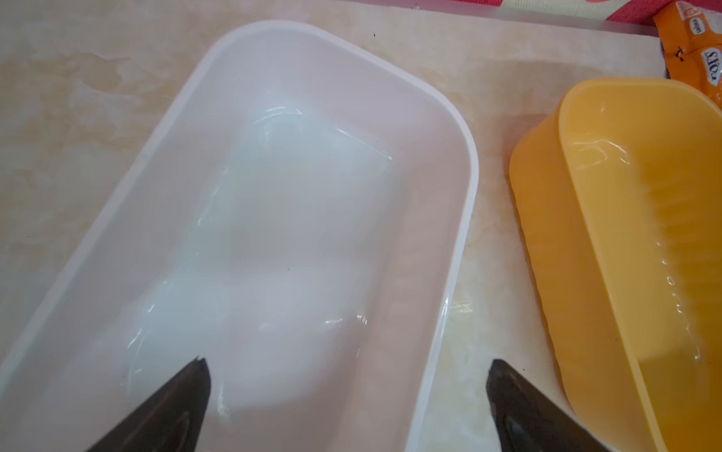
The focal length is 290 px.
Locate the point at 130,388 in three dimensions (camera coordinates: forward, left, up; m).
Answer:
(0.164, 0.133, -0.087)

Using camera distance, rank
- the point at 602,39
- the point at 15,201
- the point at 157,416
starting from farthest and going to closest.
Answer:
the point at 602,39 > the point at 15,201 > the point at 157,416

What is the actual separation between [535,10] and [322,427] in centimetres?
44.8

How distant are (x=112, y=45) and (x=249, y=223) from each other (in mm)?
163

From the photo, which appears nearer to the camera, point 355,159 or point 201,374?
point 201,374

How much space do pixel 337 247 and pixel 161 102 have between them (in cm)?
16.2

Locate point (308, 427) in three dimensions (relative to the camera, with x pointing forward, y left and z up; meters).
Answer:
(0.180, 0.033, -0.114)

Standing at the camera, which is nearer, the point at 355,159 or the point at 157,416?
the point at 157,416

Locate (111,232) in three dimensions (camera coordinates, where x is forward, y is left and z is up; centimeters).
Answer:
(12.5, 11.3, -0.3)

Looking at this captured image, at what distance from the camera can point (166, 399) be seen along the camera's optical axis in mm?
74

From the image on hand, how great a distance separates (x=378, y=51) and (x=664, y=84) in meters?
0.220

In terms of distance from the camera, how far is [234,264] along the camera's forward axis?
18.9cm

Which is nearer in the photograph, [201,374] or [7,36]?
[201,374]

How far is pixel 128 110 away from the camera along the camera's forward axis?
192 mm

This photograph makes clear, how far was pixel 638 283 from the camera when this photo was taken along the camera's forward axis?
0.823 ft

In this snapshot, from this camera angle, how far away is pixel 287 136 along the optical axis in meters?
0.214

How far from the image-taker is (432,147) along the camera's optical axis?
196 mm

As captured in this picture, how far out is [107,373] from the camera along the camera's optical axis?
16.3 cm

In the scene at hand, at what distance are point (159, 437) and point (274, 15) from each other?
10.75 inches

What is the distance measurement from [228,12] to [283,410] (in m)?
0.281

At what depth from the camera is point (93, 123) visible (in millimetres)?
185

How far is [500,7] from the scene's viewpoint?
0.322m

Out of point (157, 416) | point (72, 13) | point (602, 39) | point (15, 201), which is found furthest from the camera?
point (602, 39)
